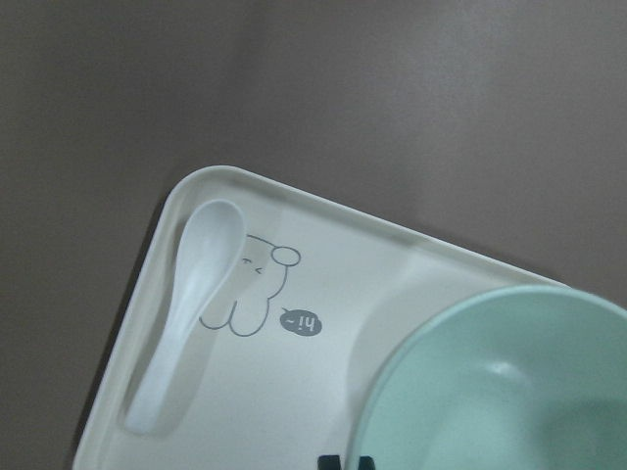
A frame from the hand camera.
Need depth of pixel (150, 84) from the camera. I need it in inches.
10.9 inches
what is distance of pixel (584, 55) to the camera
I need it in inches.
13.4 inches
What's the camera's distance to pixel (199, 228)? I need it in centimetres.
26.6 centimetres
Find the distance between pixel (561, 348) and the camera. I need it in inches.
7.9 inches
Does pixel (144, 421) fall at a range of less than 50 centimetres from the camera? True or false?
True
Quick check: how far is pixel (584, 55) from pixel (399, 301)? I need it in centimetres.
23.3 centimetres
